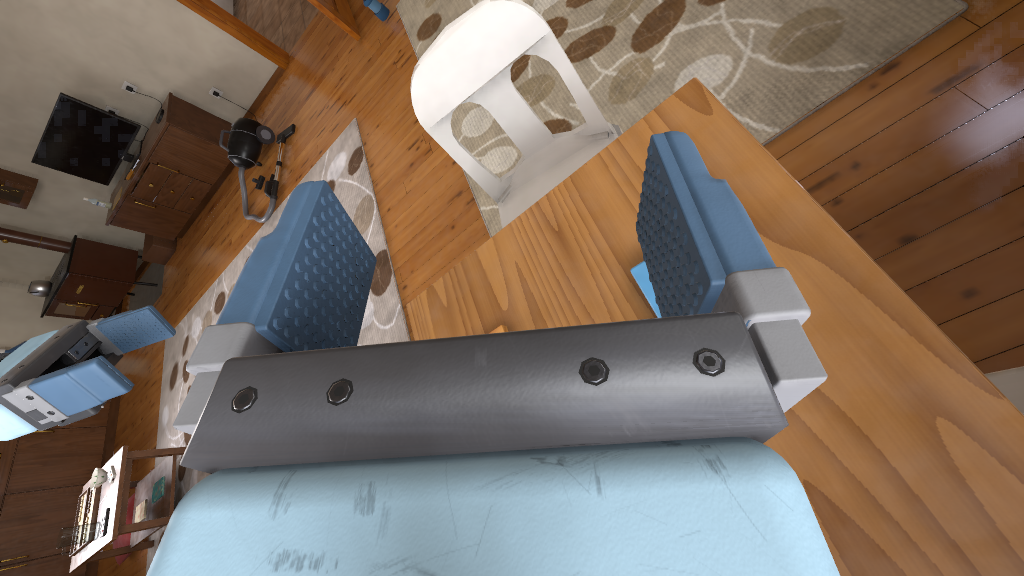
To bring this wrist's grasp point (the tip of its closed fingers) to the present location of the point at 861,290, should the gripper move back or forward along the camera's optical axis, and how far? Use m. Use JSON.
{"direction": "forward", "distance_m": 0.264}

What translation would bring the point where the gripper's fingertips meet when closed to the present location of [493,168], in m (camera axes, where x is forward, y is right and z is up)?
(1.634, -0.077, 0.510)

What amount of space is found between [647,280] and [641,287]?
1.1 centimetres

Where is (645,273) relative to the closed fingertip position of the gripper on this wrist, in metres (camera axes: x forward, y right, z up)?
(0.362, 0.173, -0.009)

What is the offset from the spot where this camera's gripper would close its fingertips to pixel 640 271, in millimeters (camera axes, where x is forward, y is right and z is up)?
(366, 168, -6)

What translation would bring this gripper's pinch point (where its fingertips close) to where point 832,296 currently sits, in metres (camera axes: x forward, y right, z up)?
(0.276, 0.336, -0.036)

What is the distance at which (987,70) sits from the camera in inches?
36.05

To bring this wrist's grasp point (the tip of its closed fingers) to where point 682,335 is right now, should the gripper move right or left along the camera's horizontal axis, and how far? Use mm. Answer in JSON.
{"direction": "right", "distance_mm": 34}

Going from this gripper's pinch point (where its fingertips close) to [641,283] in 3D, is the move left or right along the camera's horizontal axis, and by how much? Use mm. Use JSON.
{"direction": "right", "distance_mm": 168}

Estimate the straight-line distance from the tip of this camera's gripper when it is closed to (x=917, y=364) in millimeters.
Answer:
452

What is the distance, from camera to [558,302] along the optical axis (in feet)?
1.922

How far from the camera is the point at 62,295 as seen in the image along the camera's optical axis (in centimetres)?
400.5

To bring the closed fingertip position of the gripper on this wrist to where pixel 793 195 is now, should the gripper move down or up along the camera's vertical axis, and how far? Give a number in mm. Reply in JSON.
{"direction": "up", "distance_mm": 78}

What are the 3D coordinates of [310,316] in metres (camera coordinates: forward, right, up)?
(0.103, -0.053, -0.007)

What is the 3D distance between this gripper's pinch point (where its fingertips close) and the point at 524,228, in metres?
0.531

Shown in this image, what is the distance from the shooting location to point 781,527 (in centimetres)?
4.8

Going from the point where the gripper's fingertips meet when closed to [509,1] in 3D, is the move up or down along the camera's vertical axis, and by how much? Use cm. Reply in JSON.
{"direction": "up", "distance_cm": 51.7}

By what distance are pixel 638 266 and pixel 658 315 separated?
0.222 feet

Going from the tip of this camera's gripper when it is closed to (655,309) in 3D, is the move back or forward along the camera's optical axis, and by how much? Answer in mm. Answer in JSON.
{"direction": "forward", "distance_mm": 345}
